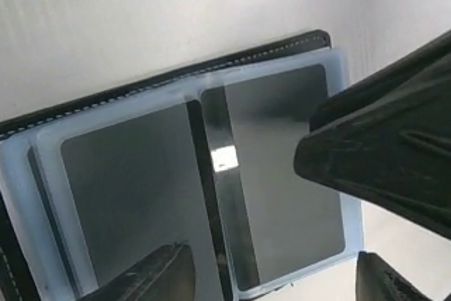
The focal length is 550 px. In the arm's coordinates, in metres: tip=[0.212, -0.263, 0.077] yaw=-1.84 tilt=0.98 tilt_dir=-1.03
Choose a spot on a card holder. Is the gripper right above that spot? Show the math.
Card holder: at (56, 158)
Going straight down, the gripper lands at: (154, 214)
Error right in the image ≈ -0.032 m
Error up in the image ≈ 0.023 m
Image right, in the arm's axes = (cos(yaw), sin(yaw)) = (cos(-1.84), sin(-1.84)) = (-0.266, -0.964)
Image up, in the arm's axes = (-sin(yaw), cos(yaw)) = (0.964, -0.266)
Move = error right · image right + error up · image up = -0.032 · (-0.266, -0.964) + 0.023 · (0.964, -0.266) = (0.031, 0.025) m
Goal = tip + move = (0.212, -0.263) + (0.031, 0.025) = (0.243, -0.238) m
Length of the move = √(0.031² + 0.025²) = 0.040 m
Lined up (within 0.02 m)? 0.040 ≥ 0.02, so no
